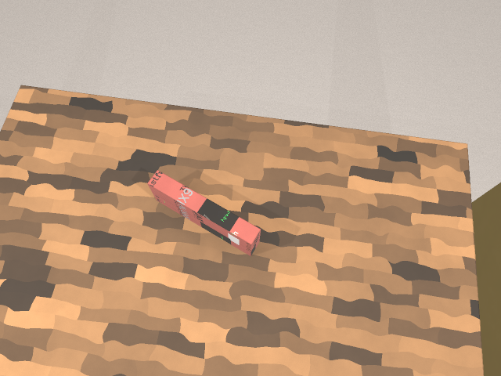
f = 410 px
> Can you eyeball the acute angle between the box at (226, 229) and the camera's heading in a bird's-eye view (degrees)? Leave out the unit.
61
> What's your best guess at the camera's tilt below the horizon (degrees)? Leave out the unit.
67
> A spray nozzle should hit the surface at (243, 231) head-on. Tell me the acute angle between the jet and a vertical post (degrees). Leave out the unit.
0
